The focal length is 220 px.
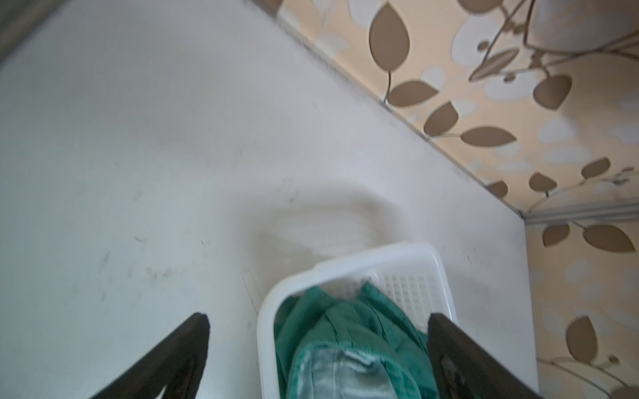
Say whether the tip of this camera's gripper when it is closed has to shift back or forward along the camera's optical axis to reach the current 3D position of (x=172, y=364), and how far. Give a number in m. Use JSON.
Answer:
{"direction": "back", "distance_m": 0.022}

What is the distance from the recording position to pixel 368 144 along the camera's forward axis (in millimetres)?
442

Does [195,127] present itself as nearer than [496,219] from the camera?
Yes

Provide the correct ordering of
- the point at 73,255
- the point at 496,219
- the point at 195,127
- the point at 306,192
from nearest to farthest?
the point at 73,255 → the point at 195,127 → the point at 306,192 → the point at 496,219

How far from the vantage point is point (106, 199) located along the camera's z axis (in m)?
0.23

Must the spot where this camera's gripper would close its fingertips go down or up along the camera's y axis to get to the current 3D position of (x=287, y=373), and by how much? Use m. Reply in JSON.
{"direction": "down", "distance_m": 0.101}

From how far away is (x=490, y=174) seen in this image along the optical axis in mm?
629

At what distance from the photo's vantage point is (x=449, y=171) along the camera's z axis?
0.57 m

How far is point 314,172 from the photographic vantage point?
1.193 feet

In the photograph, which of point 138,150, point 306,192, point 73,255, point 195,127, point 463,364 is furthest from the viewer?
point 306,192

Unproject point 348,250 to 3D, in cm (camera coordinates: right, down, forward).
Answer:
(4.9, 7.8, 36.6)

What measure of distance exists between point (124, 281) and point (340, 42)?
48.0cm

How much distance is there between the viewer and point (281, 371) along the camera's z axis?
213mm

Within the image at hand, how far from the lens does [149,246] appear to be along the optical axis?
9.45 inches

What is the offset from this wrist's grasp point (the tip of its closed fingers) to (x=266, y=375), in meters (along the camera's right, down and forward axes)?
(-0.042, 0.084, 0.088)

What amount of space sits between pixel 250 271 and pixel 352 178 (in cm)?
22.6

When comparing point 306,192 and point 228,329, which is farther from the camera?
point 306,192

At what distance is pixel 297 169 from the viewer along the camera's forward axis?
349 millimetres

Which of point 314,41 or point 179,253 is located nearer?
point 179,253

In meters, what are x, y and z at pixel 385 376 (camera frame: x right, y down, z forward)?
(0.068, 0.170, 0.227)

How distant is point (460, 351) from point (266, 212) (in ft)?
0.88

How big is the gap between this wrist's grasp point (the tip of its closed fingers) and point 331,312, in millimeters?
166

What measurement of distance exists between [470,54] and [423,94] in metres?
0.10

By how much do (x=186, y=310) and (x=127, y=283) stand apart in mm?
62

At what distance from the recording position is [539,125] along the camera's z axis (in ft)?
1.56

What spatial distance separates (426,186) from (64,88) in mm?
588

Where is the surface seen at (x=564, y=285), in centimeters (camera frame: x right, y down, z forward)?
(71.5, 23.5, 64.6)
